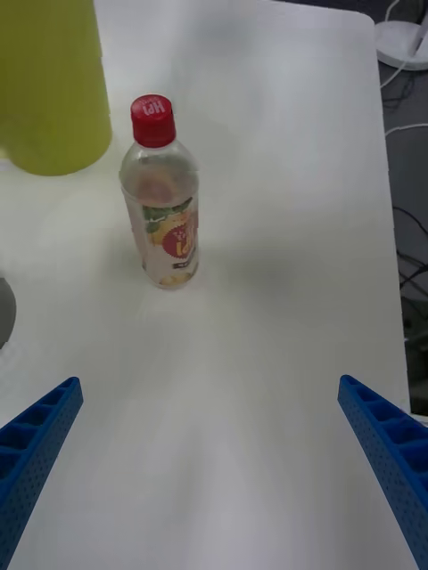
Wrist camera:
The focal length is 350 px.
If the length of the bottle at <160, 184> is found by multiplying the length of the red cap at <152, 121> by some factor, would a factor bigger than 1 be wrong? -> no
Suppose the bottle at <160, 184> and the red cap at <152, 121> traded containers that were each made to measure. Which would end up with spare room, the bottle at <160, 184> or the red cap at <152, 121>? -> the red cap
